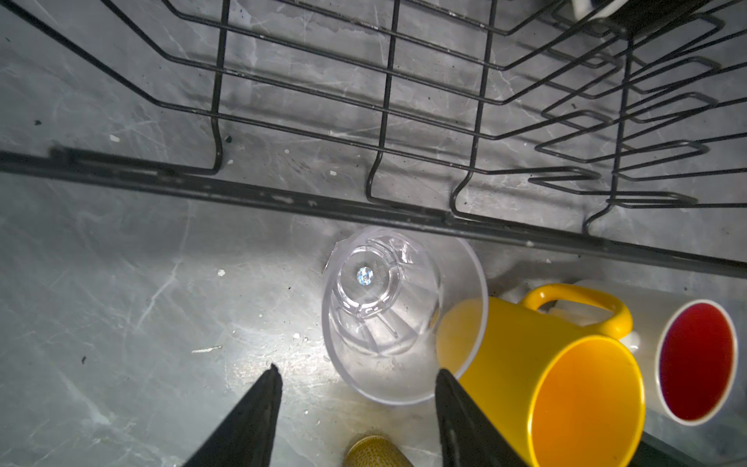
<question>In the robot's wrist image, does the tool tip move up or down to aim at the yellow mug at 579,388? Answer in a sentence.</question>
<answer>Nudge it down.</answer>
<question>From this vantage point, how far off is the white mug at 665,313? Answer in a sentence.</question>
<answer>The depth is 18.0 centimetres.</answer>
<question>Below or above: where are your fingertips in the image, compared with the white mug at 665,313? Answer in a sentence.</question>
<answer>The fingertips appear below the white mug at 665,313 in the image.</answer>
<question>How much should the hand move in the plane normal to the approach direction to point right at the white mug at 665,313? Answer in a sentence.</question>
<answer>It's 21.4 centimetres to the right and 3.7 centimetres down.</answer>
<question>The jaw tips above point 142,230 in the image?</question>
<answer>No.</answer>
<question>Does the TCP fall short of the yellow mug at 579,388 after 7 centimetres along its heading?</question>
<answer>no</answer>
